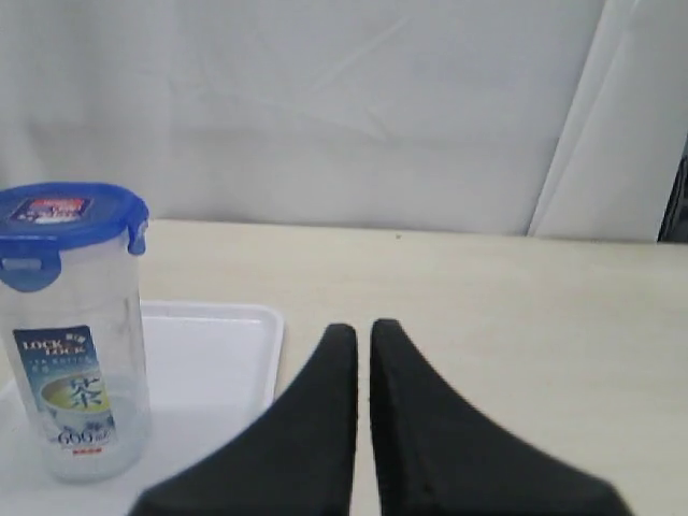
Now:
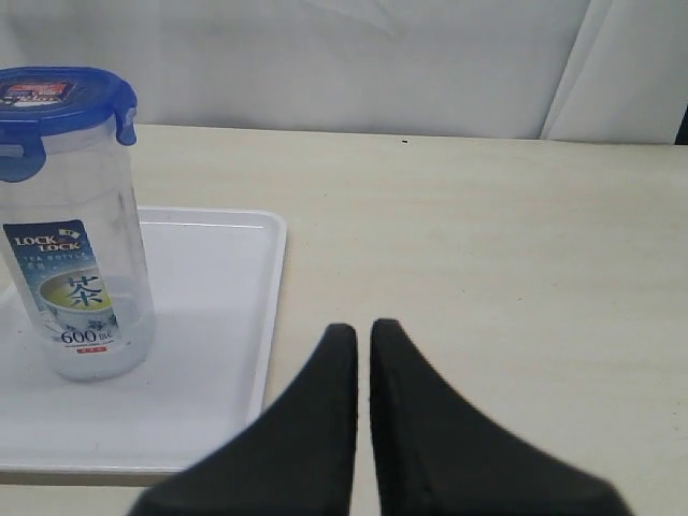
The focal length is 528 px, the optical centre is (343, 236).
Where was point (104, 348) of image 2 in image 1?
[100, 449]
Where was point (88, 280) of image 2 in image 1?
[90, 382]
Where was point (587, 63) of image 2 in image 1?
[568, 167]
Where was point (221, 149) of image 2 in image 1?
[223, 243]
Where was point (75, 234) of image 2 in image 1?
[81, 339]
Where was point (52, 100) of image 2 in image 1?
[71, 216]
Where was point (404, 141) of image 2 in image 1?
[398, 236]
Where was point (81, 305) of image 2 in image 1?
[80, 407]
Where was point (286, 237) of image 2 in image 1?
[282, 332]
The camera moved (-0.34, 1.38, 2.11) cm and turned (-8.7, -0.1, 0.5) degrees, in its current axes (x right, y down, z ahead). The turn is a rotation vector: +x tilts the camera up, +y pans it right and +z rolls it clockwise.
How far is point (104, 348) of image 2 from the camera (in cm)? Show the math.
Match in image 1: (100, 449)
Lens distortion: small
With the camera's turn undone = (100, 449) rotated by (8.7, 0.1, -0.5) degrees = (114, 362)
Parallax in y = 362 - 348 = 14 px
Pixels from centre = 362 - 236 = 126 px
Depth = (focal length * move down - pixels from centre * move ahead) / parallax = (528 * 1.38 - 126 * 2.11) / 14 = (728.64 - 265.86) / 14 = 462.78 / 14 = 33.1 cm
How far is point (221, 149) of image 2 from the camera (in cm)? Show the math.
Match in image 1: (223, 243)
Lens distortion: small
With the camera's turn undone = (223, 243) rotated by (8.7, 0.1, -0.5) degrees = (223, 163)
Parallax in y = 163 - 149 = 14 px
Pixels from centre = 163 - 236 = -73 px
Depth = (focal length * move down - pixels from centre * move ahead) / parallax = (528 * 1.38 - (-73) * 2.11) / 14 = (728.64 - (-154.03)) / 14 = 882.67 / 14 = 63.0 cm
